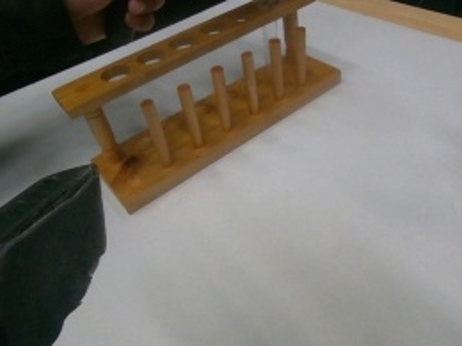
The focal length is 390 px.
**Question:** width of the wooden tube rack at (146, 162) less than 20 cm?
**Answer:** yep

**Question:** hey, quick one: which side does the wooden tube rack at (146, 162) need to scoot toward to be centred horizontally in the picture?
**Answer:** right

